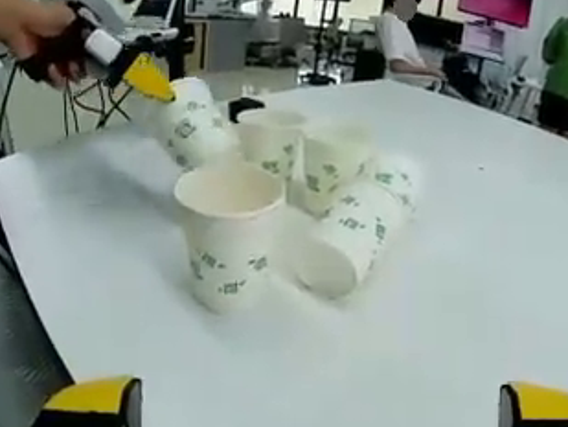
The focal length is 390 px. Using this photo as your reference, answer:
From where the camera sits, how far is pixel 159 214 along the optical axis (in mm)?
386

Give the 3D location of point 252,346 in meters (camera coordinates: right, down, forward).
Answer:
(-0.022, 0.091, 0.252)

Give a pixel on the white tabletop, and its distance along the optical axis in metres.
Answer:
[556,278], 0.330 metres

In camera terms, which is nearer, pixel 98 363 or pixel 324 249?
pixel 98 363

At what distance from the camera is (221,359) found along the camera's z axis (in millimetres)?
240

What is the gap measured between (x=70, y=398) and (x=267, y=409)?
14.7 cm

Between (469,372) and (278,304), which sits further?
(278,304)

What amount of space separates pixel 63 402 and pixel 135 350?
16.3cm

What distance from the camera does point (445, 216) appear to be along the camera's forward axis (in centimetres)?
43.1

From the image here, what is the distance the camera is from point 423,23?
4181mm

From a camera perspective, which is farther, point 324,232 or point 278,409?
point 324,232

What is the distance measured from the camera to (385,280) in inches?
12.69

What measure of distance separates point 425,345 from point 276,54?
5.362m

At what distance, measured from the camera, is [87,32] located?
0.298 metres

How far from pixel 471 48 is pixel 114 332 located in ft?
10.674

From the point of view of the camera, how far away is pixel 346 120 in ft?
2.446

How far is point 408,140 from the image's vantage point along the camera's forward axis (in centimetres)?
66.7

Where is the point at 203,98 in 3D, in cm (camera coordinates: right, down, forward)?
(-7.4, -10.3, 33.3)
